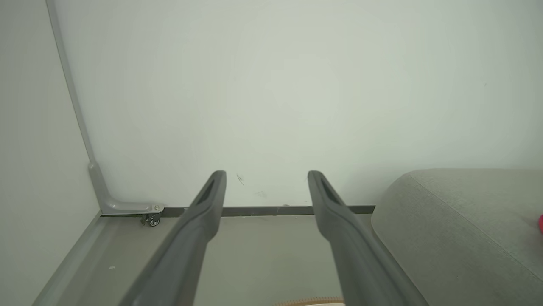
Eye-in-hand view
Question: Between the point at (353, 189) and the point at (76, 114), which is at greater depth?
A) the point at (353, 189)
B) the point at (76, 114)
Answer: A

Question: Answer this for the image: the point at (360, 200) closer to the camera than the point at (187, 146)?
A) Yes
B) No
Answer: B

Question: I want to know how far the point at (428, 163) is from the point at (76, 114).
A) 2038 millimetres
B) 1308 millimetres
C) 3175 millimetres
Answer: B

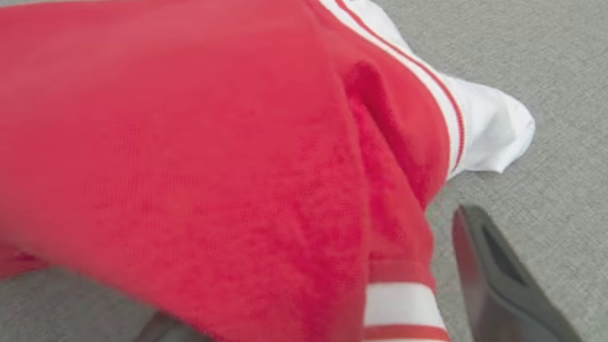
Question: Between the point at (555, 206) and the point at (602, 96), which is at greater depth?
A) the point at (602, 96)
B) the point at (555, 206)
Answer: A

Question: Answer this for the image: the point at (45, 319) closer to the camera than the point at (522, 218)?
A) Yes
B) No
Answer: A

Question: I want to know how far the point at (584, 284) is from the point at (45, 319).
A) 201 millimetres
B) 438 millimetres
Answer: A

